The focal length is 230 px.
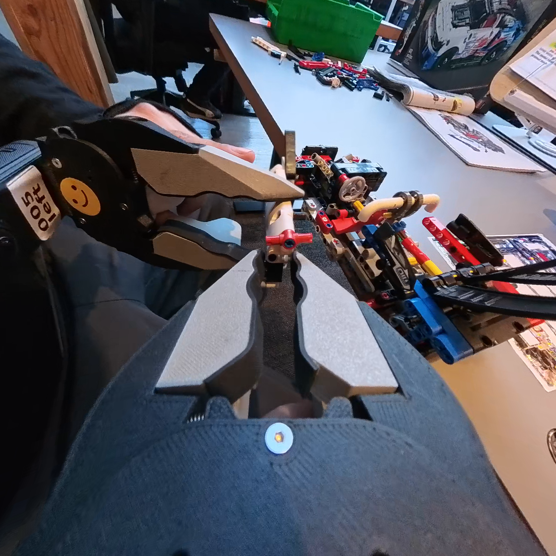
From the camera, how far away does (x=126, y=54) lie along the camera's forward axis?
1125 mm

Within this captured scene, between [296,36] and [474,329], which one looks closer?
[474,329]

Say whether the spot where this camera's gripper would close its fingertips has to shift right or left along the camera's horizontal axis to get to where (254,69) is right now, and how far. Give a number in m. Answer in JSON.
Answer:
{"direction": "left", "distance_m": 0.048}

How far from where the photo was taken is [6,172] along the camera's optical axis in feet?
0.41

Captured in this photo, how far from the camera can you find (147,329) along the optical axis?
0.849 ft

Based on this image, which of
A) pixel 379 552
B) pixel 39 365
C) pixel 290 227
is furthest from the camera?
pixel 39 365

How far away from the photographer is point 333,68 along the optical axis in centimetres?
58.6

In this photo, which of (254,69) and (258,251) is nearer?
(258,251)

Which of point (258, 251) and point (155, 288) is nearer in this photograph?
point (258, 251)

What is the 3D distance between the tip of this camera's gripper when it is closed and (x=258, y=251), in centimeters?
2.4

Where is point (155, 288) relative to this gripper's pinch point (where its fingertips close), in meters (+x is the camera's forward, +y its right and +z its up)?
(0.174, -0.172, -0.029)

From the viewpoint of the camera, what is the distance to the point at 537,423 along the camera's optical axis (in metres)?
0.16

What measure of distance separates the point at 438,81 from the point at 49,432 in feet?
3.74

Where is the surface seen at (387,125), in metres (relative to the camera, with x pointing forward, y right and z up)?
(0.451, 0.213, 0.295)

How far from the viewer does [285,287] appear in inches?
40.09

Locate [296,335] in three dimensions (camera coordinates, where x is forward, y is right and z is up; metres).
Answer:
(0.083, 0.006, -0.020)

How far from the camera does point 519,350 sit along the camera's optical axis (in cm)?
19.5

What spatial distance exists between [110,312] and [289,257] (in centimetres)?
22.7

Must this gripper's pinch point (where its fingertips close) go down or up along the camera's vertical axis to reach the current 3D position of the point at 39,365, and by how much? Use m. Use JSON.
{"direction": "down", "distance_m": 0.084}

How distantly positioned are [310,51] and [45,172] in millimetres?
834

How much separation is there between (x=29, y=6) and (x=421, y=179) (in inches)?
44.08

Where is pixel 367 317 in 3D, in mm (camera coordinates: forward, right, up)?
(88, 34, -15)

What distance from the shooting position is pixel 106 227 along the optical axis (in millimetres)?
168

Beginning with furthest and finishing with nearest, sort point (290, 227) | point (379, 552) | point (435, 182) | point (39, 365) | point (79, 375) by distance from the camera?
point (435, 182) → point (79, 375) → point (39, 365) → point (290, 227) → point (379, 552)

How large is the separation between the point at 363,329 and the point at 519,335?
0.725 ft

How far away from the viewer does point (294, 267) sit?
0.13 metres

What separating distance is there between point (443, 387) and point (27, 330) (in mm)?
268
